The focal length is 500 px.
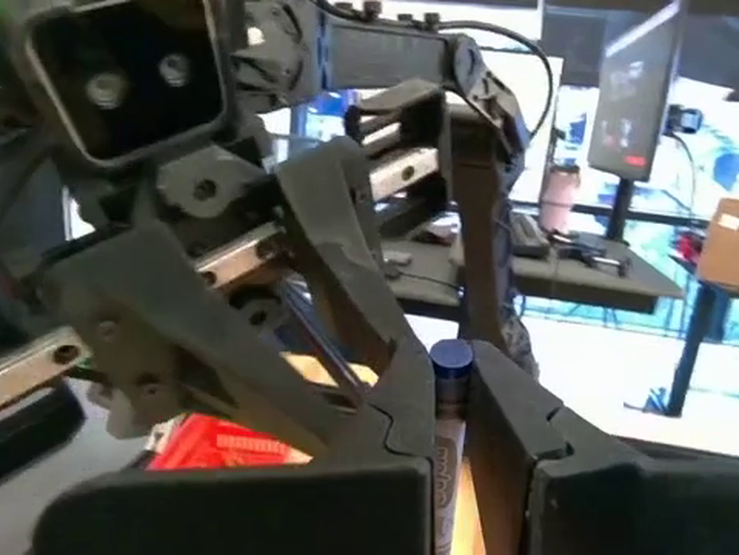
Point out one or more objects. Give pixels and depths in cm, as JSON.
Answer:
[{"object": "blue crayon", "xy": [447, 404], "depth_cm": 7.4}]

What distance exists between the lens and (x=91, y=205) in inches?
5.81

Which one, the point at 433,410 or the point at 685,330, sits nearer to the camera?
the point at 433,410

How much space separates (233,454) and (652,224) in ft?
11.063

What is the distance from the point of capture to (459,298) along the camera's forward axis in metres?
1.000

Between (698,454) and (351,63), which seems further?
(698,454)

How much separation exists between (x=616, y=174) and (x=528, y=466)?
3.684ft

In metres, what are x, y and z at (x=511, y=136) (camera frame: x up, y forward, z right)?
(0.117, 0.405, 0.119)

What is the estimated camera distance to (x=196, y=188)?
151mm

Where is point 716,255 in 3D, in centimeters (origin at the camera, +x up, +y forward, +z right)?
(9.1, 190.3, 141.3)

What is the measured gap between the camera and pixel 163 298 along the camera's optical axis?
12.4 cm

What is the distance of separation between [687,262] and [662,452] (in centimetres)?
195.1

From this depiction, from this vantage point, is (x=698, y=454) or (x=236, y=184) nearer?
(x=236, y=184)

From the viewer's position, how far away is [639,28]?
0.959 meters

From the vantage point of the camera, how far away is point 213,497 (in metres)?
0.035

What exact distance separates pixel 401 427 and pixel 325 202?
87 millimetres

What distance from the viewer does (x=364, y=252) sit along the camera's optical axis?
136 millimetres

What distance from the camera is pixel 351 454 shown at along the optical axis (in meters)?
0.060
